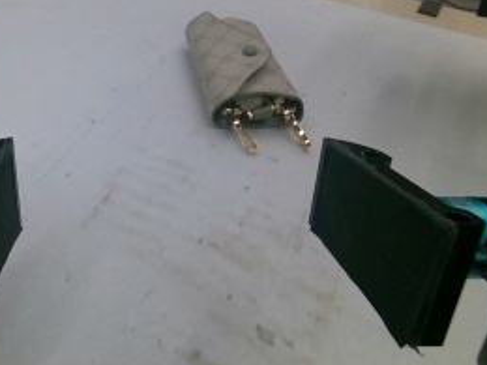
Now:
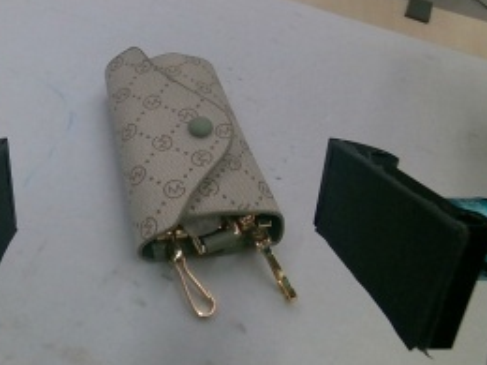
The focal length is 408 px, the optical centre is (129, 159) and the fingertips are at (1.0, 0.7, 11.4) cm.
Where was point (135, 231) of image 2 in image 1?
[210, 105]
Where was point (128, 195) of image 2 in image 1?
[204, 88]
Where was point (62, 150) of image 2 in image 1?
[158, 74]
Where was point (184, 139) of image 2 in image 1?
[240, 56]
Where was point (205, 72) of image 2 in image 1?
[253, 29]
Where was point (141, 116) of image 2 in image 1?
[212, 47]
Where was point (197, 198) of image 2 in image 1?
[248, 85]
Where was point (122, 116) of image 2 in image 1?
[199, 49]
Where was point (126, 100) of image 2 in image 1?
[201, 40]
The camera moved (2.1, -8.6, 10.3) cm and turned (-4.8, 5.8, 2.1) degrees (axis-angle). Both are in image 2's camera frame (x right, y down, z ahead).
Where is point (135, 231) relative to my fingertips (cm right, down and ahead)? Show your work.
Match in image 1: (210, 105)
Lens distortion: small
With the camera's turn undone = (210, 105) rotated by (4.8, -5.8, -2.1) degrees = (166, 69)
Shift in y = 69 - 231 = -162 px
Pixels from centre = 69 - 159 = -90 px
Depth = (focal length * move down - pixels from centre * move ahead) / shift = (408 * (-8.6) - (-90) * 10.3) / (-162) = (-3508.8 - (-927)) / (-162) = -2581.8 / (-162) = 15.9 cm
Right of the camera = (x - centre x) * depth / focal length = (135 - 129) * 15.9 / 408 = 0.2 cm
Down from the camera = (y - centre y) * depth / focal length = (231 - 159) * 15.9 / 408 = 2.8 cm
From the fingertips = (right, down, depth) - fingertips = (0.2, 2.8, 15.9) - (1.0, 0.7, 11.4) = (-0.8, 2.1, 4.5) cm
If I closed now, would that point be between the fingertips? no
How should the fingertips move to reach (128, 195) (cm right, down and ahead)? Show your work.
Match in image 1: (204, 88)
Lens distortion: small
With the camera's turn undone = (204, 88) rotated by (4.8, -5.8, -2.1) degrees = (160, 51)
Shift in y = 51 - 195 = -144 px
Pixels from centre = 51 - 159 = -108 px
Depth = (focal length * move down - pixels from centre * move ahead) / shift = (408 * (-8.6) - (-108) * 10.3) / (-144) = (-3508.8 - (-1112.4)) / (-144) = -2396.4 / (-144) = 16.6 cm
Right of the camera = (x - centre x) * depth / focal length = (128 - 129) * 16.6 / 408 = 0.0 cm
Down from the camera = (y - centre y) * depth / focal length = (195 - 159) * 16.6 / 408 = 1.5 cm
From the fingertips = (right, down, depth) - fingertips = (0.0, 1.5, 16.6) - (1.0, 0.7, 11.4) = (-1.0, 0.8, 5.2) cm
If I closed now, would that point be between the fingertips? no
